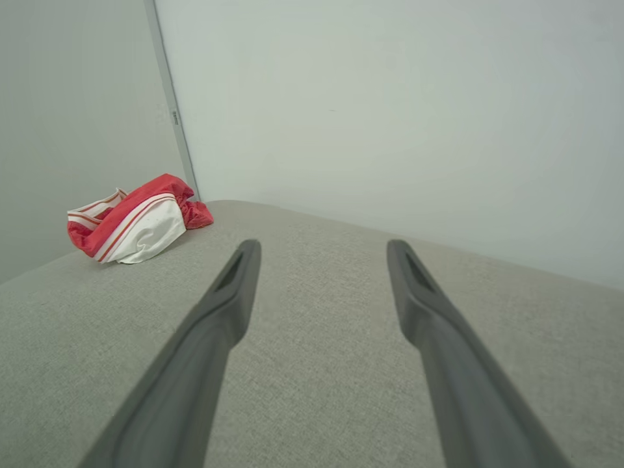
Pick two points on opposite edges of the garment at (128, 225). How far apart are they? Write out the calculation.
Actual size ~ 19.8 cm
Endpoints: (80, 248), (193, 195)
Size in the image = sqrt((193 - 80)**2 + (248 - 195)**2) = 125 px
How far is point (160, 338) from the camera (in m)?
0.298
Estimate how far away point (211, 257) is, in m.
0.430
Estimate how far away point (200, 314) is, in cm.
7.7
